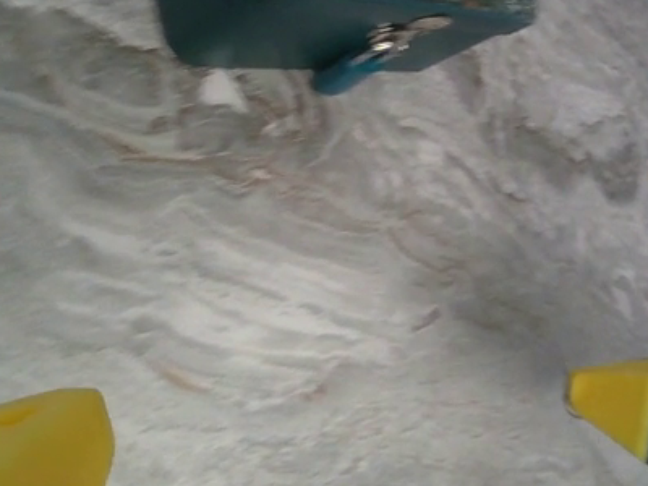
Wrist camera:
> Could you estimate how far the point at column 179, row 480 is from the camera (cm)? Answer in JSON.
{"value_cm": 22.0}
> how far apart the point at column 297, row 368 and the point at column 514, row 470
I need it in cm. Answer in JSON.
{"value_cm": 16.1}
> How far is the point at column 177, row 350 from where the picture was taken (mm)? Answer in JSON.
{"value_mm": 227}
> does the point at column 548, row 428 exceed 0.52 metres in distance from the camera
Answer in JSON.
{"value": false}
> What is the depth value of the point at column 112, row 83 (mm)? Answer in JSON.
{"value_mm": 225}
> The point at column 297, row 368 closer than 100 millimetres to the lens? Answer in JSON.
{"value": false}
